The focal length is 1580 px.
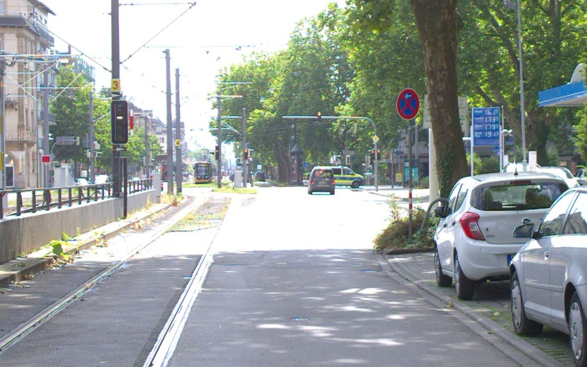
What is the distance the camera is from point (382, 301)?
61.6 feet

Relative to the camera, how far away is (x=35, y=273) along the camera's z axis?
74.0ft

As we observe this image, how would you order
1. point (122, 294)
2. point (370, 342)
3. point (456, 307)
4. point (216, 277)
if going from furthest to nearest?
point (216, 277), point (122, 294), point (456, 307), point (370, 342)

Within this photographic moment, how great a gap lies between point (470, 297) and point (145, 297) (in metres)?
3.93

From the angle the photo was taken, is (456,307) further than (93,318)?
Yes

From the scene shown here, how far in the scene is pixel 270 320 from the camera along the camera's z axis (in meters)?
16.1

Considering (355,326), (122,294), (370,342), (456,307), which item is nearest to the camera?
(370,342)

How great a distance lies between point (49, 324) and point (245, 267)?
31.0 ft

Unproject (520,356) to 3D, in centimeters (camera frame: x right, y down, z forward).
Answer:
(191, 144, 1327)

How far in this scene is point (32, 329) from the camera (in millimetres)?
15600

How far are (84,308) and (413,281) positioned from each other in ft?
19.5

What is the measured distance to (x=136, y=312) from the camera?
17012 mm

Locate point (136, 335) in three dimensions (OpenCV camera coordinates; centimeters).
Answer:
(-147, 141, 1472)

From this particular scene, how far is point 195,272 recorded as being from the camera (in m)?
24.2

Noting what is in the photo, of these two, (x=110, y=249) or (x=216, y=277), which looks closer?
(x=216, y=277)

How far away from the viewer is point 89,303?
61.1 feet

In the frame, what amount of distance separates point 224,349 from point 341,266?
12474 millimetres

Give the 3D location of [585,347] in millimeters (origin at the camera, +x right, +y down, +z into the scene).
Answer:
(2220, 1236, 11993)

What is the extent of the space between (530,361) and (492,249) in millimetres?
5449

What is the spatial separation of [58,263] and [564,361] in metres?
13.7

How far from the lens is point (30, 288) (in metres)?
20.9

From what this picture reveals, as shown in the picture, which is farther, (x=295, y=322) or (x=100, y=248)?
(x=100, y=248)

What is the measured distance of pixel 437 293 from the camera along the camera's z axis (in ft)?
66.6
